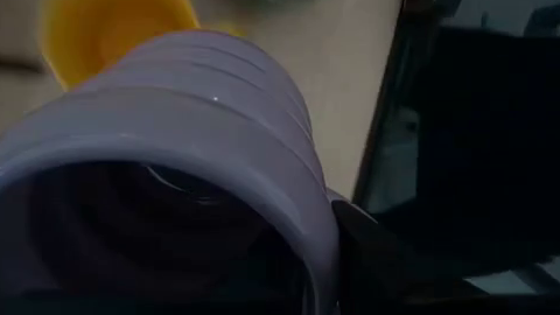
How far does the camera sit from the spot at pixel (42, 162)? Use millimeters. 66 millimeters, roughly.
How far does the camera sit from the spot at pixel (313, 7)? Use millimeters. 336 millimeters, roughly.
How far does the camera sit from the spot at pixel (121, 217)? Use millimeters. 129 millimeters, roughly.
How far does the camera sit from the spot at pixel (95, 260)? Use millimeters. 117 millimeters, roughly.
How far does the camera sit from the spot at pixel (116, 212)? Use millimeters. 129 millimeters, roughly.
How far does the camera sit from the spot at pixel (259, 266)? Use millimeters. 67 millimeters, roughly.
